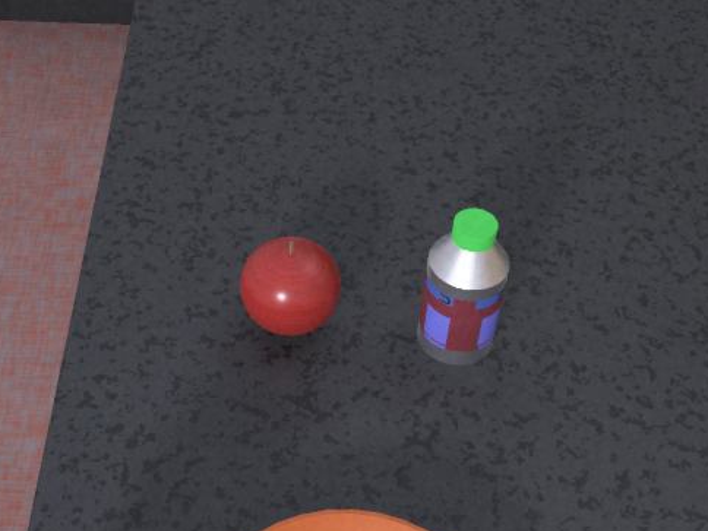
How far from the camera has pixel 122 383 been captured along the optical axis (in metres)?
0.81

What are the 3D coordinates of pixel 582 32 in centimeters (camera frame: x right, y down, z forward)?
(22.9, -23.3, 115.5)

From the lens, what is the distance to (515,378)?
833 millimetres

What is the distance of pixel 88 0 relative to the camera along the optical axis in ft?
8.00

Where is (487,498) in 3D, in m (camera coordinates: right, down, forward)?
(0.089, 0.155, 0.759)

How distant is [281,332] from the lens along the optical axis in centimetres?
82.5

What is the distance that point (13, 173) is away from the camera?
6.980 feet

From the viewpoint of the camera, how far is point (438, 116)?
104.6 cm

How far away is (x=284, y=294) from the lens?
2.631 ft

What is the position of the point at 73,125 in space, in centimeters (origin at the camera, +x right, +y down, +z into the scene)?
(-55.0, -27.5, 223.7)

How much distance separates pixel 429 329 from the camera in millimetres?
828

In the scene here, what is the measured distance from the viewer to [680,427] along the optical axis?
2.658 feet
